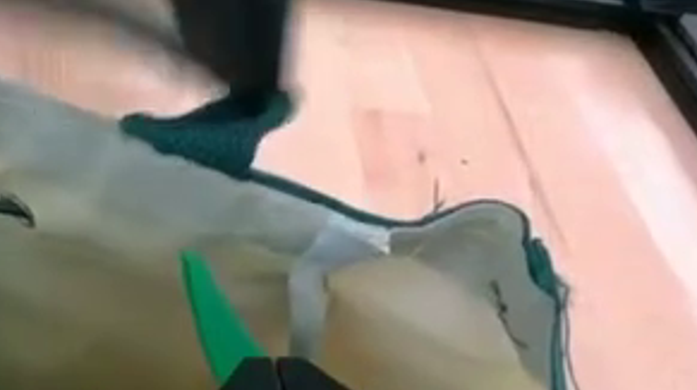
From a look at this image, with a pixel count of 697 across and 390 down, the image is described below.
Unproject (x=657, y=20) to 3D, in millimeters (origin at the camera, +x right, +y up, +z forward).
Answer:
(188, 108, 541)

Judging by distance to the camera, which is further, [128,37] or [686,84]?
[686,84]

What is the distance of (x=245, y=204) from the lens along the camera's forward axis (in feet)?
0.492

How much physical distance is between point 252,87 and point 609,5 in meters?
0.444

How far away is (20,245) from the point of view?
0.151 meters

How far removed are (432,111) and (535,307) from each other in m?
0.297

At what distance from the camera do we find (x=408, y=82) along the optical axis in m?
0.445

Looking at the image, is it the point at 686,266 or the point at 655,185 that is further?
the point at 655,185

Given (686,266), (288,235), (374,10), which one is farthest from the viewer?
(374,10)

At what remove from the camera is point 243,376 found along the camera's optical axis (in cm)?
9.5

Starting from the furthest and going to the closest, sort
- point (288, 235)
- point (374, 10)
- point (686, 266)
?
point (374, 10), point (686, 266), point (288, 235)

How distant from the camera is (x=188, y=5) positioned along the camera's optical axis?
13.7cm

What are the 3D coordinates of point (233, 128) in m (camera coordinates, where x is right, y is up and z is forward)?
(-0.022, 0.013, 0.147)

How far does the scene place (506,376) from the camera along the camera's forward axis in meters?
0.143

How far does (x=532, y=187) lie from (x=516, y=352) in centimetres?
27.2

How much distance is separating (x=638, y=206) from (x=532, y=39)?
0.469ft

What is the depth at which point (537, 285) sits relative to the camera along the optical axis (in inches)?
5.62

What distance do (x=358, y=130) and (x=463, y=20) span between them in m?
0.146

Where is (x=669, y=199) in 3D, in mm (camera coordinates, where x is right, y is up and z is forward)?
(158, -4, 432)

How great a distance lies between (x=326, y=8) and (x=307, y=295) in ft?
1.141

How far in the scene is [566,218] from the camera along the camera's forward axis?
1.303ft

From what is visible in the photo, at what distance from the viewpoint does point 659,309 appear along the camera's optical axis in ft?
1.208
